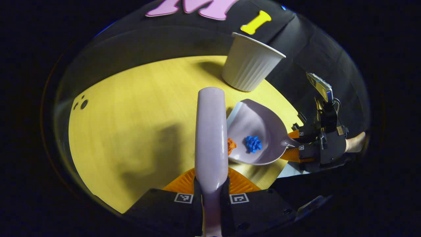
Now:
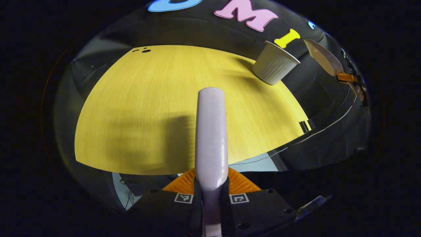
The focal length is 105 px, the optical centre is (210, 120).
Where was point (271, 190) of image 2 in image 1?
on the gripper
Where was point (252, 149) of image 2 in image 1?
hidden
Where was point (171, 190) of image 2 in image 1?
on the gripper
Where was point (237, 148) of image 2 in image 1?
hidden
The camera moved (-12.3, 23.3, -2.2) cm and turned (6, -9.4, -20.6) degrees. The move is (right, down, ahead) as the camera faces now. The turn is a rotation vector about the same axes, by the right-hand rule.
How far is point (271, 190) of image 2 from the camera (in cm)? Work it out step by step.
Same point in image 1: it moves with the camera, so can't triangulate
Depth ≈ 6.1 cm
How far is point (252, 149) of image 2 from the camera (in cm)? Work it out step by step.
Same point in image 1: hidden, so can't triangulate
Depth ≈ 25.1 cm
